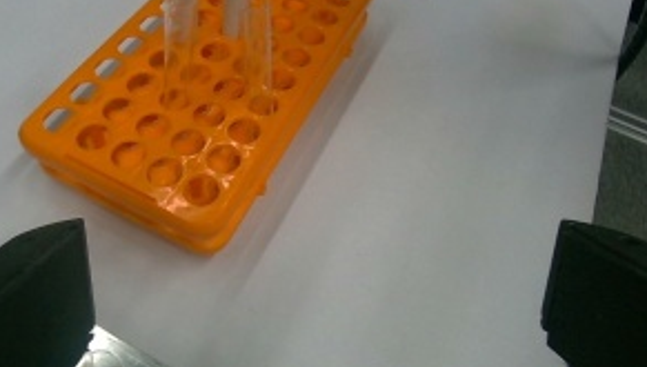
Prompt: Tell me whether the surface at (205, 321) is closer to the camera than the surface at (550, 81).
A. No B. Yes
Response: B.

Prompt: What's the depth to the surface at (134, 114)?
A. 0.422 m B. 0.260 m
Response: B.

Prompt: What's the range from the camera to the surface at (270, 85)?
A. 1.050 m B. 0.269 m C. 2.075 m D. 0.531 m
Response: B.

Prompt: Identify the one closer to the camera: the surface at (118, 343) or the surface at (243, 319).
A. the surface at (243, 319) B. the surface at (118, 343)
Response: B.

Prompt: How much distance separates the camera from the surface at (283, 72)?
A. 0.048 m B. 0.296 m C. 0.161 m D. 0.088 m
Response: B.

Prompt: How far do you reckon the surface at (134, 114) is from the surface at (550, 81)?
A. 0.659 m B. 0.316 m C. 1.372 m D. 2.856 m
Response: B.

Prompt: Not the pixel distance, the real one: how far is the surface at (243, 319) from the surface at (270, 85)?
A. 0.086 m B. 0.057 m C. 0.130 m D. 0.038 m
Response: C.

